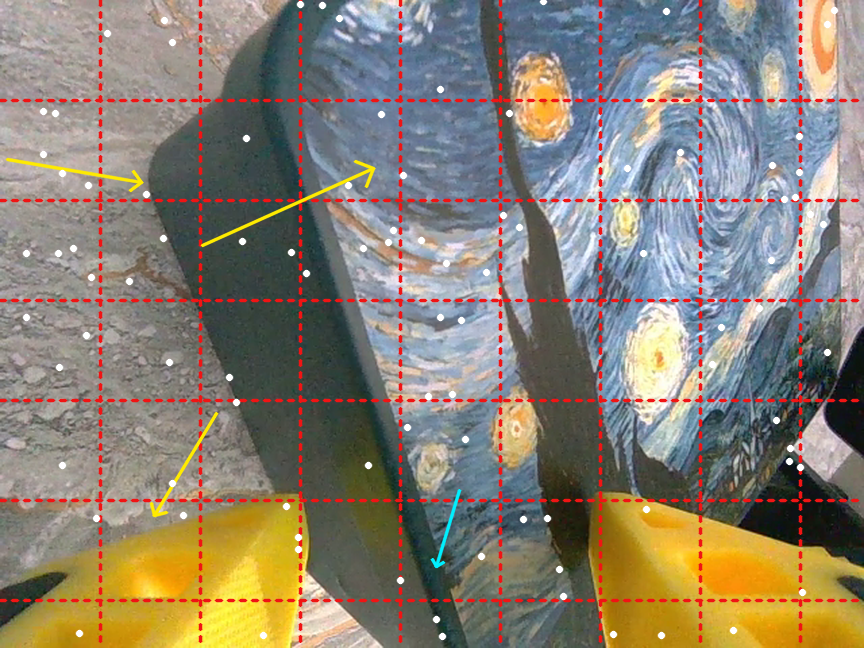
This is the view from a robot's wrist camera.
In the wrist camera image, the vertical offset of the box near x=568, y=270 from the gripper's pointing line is 1.7 inches up.
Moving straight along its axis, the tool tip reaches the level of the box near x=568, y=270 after 0.3 inches.
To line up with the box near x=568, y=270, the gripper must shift right.
